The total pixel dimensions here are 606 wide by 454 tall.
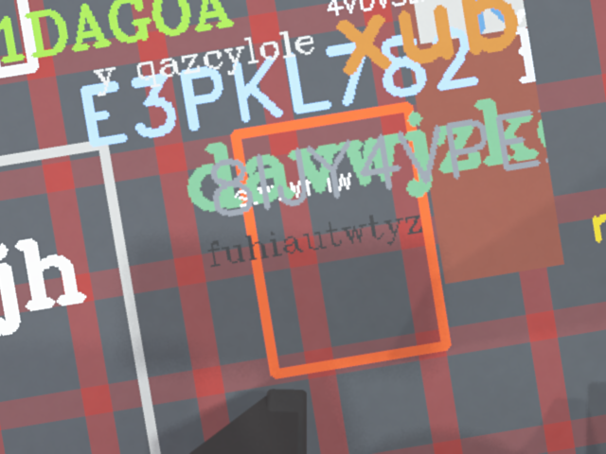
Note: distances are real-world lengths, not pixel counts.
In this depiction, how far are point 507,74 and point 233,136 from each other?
0.065 meters

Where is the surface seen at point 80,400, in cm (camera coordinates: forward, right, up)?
(12.5, -5.1, -4.0)

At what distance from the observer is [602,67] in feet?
0.411

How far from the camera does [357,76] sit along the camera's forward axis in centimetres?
12.5

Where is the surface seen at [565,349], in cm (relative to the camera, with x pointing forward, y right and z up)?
(12.6, 6.1, -2.9)

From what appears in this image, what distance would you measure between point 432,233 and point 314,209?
0.091 ft

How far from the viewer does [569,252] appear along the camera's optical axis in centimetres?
12.6

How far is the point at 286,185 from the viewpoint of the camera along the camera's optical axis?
0.125m

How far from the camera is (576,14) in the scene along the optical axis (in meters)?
0.125

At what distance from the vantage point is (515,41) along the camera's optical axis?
0.410ft

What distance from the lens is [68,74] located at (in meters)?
0.124

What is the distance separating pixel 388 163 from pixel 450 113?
0.060 ft

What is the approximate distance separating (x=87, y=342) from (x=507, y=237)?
0.100m

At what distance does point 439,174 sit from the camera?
4.92 inches

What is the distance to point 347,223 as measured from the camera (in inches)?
4.92

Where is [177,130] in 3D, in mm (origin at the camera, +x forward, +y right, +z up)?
(124, -29, 22)
